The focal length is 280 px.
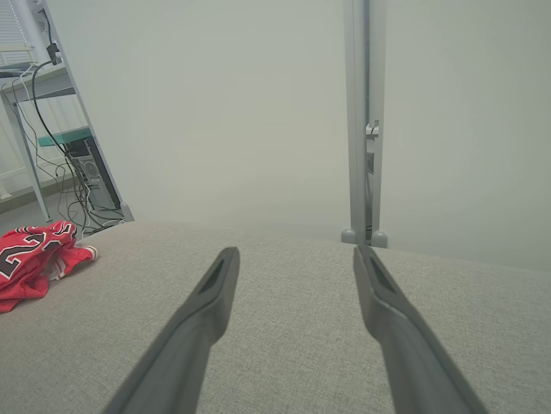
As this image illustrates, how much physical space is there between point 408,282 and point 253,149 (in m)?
0.550

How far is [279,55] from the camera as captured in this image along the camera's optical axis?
0.629m

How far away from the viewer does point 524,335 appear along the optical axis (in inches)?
8.85

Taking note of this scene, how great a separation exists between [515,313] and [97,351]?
419 millimetres

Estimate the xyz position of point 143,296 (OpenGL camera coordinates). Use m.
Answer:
(-0.165, -0.112, -0.355)

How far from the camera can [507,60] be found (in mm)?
442

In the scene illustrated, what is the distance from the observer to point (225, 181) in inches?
33.86

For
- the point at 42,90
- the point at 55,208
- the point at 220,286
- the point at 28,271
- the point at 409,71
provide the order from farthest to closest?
the point at 55,208, the point at 42,90, the point at 409,71, the point at 28,271, the point at 220,286

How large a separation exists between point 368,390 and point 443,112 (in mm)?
505

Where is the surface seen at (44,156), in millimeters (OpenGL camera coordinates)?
(-2069, 452, -2652)

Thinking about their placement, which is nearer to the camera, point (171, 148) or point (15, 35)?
point (171, 148)

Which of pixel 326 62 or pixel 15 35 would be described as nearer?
pixel 326 62

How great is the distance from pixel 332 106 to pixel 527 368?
54.5 cm

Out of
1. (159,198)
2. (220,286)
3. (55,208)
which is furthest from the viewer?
(55,208)

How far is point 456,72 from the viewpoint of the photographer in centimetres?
48.5

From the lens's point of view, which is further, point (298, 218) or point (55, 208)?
point (55, 208)

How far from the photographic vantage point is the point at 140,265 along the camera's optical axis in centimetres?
43.4

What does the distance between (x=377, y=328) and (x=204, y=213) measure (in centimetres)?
93.8

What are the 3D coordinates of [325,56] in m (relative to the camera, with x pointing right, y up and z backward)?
(0.099, 0.300, -0.583)

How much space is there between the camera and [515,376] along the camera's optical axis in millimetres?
191

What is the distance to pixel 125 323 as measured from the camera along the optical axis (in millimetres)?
315

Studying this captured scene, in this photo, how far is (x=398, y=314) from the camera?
0.233ft

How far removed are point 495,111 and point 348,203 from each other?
0.333 m
